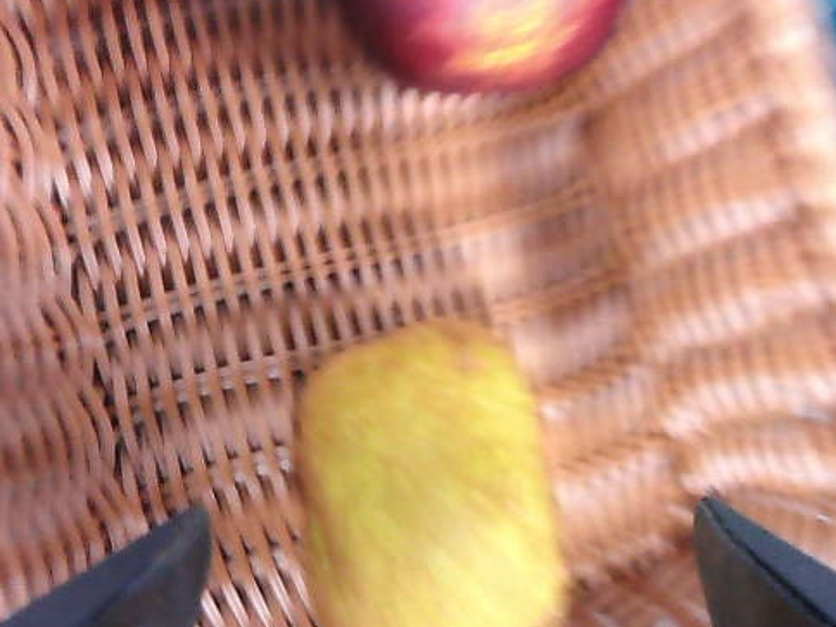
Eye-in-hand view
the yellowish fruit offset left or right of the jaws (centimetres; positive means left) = 0.6
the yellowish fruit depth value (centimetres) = 14.1
